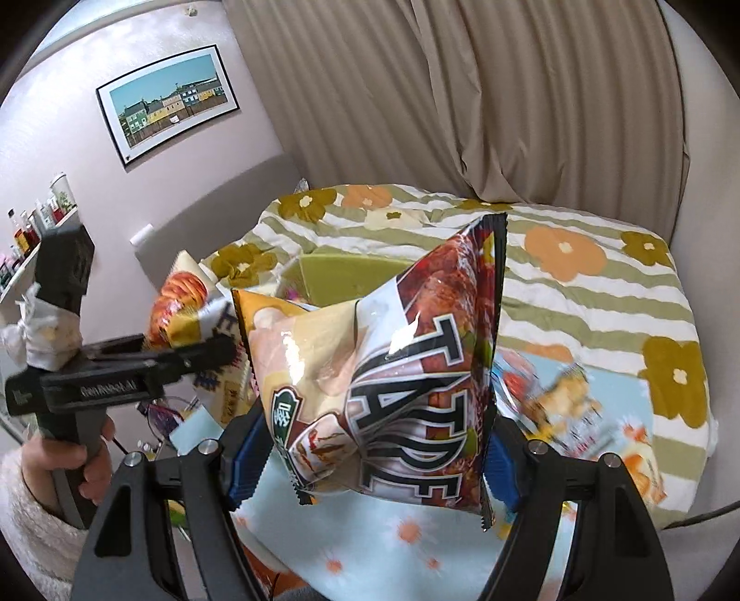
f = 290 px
From the look of it, the floral tablecloth at (x=398, y=541) is 25 cm from the camera.
Of the two, the surface at (x=395, y=526) and the surface at (x=553, y=456), the farther is the surface at (x=395, y=526).
The surface at (x=589, y=348) is farther from the camera than the surface at (x=425, y=381) by 46 cm.
The estimated depth of the surface at (x=326, y=201) from the camera is 129 cm.
The surface at (x=412, y=115) sits 112 cm from the camera.
Seen from the camera, the surface at (x=263, y=252) lies at a depth of 116 cm.
